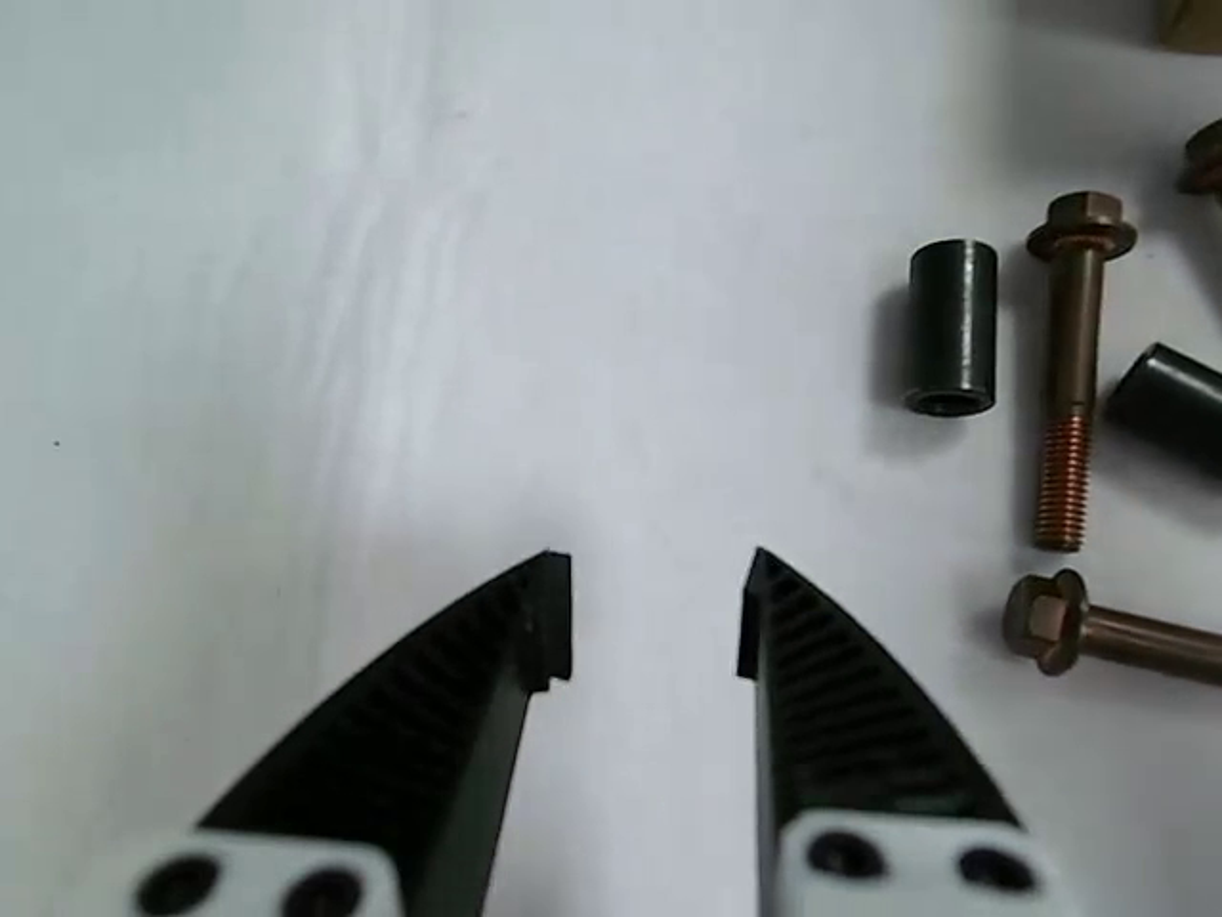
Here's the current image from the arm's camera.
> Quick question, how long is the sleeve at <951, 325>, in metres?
I'd guess 0.037 metres.
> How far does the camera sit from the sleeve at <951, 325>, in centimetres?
The depth is 17.5 centimetres.
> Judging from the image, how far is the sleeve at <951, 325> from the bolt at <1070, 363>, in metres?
Approximately 0.025 metres.
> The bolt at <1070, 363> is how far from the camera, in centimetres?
Somewhere near 17.6 centimetres.
